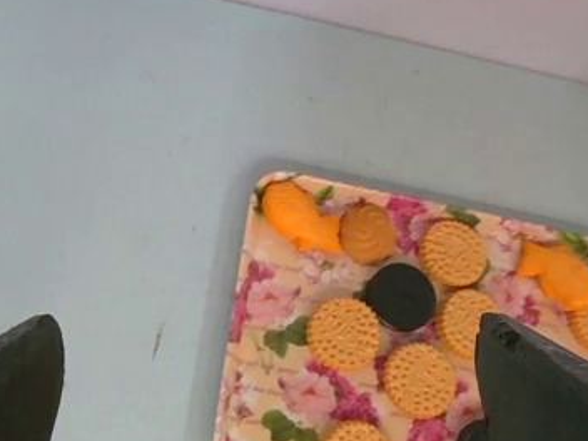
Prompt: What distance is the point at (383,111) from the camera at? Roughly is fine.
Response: 21in

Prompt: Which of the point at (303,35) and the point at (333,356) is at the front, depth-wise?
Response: The point at (333,356)

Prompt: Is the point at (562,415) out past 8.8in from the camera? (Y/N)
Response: N

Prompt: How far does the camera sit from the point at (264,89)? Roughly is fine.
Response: 21in

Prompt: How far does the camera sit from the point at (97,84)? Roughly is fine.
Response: 20in

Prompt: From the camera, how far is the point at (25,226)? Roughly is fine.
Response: 18in

